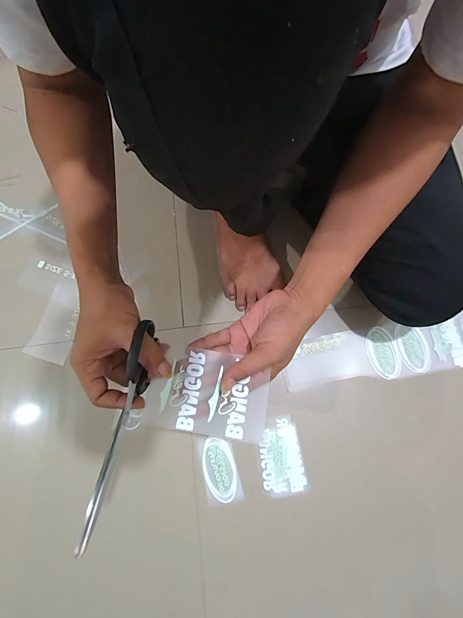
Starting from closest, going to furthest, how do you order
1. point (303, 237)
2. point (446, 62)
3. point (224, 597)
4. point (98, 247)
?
point (446, 62)
point (98, 247)
point (224, 597)
point (303, 237)

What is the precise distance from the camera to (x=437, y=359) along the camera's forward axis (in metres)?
0.489

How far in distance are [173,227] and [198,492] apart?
0.452m

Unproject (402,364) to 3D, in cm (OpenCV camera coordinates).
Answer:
(28.8, 9.3, 48.8)

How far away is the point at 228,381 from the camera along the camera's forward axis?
0.320 metres

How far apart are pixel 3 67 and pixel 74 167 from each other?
625 millimetres

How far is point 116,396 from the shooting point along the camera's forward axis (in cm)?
32.1

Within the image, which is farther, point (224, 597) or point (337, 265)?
point (224, 597)

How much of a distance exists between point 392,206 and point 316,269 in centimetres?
10.4

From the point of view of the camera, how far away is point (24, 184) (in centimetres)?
59.8

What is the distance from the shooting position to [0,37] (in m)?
0.270

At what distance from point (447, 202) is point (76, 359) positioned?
50.6 cm

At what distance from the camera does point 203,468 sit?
17.74 inches

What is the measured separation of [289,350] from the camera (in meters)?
0.327

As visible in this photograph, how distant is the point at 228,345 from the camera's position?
354 millimetres

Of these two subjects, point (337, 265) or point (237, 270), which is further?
point (237, 270)

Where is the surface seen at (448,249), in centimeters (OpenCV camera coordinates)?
(29.8, -8.3, 39.4)

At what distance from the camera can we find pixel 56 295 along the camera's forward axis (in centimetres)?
53.7

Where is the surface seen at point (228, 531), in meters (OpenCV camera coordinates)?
(-0.004, 0.323, 0.434)

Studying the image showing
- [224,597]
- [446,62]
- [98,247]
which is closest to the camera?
[446,62]

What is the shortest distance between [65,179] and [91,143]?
0.061m

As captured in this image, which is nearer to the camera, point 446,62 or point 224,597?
point 446,62

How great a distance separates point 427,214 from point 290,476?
0.432 metres
